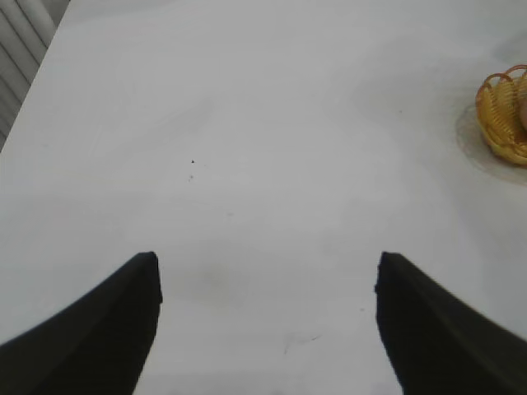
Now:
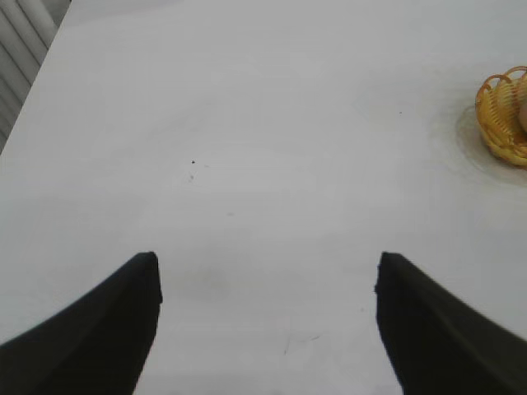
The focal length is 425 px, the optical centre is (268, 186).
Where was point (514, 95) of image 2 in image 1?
[515, 93]
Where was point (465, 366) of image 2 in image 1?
on the gripper
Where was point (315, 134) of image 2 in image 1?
[315, 133]
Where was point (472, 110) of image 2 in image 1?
[472, 109]
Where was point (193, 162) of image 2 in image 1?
[192, 162]
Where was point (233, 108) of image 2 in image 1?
[232, 107]
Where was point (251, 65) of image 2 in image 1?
[251, 64]
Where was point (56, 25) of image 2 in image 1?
[55, 25]
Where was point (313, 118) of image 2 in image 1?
[313, 117]
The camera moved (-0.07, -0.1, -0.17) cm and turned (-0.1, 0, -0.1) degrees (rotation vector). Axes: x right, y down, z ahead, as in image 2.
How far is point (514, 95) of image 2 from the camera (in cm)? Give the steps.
In image 1: (515, 93)
Lens distortion: small
With the camera's turn undone = (515, 93) rotated by (0.1, 0, 0.1) degrees = (515, 93)
Disparity in y = 93 - 95 = -2 px, too small to triangulate
Depth ≈ 43.0 cm
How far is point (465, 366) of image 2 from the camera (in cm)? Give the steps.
In image 1: it moves with the camera, so can't triangulate
Depth ≈ 7.4 cm
